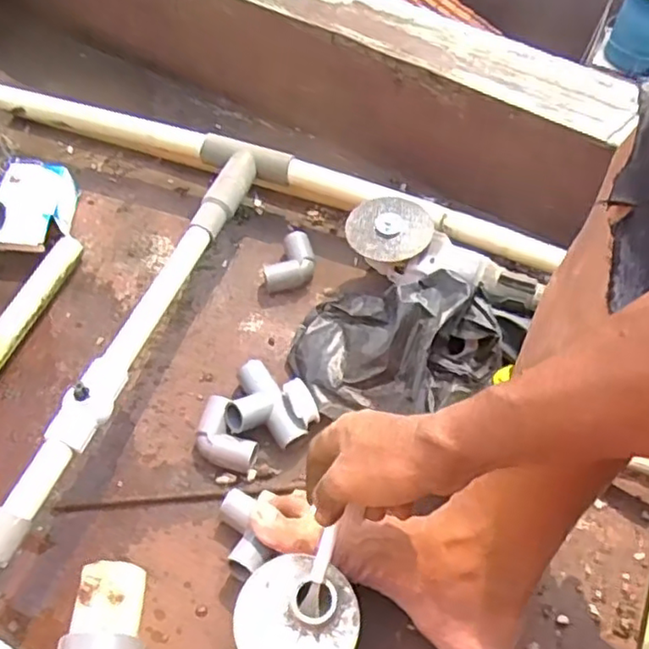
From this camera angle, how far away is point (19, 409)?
708 millimetres

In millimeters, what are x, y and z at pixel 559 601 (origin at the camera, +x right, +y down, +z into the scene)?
(223, 263, 617)

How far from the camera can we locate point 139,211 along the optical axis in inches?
34.05

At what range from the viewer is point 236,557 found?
1.944ft

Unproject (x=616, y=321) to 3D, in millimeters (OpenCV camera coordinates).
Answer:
(153, -2, 341)

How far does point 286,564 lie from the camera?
1.788 ft

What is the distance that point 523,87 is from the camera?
29.05 inches

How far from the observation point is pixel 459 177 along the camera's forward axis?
0.857 meters

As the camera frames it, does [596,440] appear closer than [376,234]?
Yes

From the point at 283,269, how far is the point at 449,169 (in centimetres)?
26.7

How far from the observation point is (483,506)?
1.684ft

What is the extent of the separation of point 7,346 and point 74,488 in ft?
0.598

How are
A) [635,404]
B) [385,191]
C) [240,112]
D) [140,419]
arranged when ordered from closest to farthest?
[635,404] < [140,419] < [385,191] < [240,112]

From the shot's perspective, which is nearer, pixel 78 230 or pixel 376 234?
pixel 376 234

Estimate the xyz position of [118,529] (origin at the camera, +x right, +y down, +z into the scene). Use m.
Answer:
(-0.205, 0.203, 0.646)

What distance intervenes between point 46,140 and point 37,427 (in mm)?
443

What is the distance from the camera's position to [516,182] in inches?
32.18

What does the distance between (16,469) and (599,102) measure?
753 millimetres

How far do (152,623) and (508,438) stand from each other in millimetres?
406

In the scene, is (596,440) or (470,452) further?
(470,452)

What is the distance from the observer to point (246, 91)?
94.9cm

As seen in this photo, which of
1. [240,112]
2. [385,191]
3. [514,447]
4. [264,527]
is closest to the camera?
[514,447]

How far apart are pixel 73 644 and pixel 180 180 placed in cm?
68.8
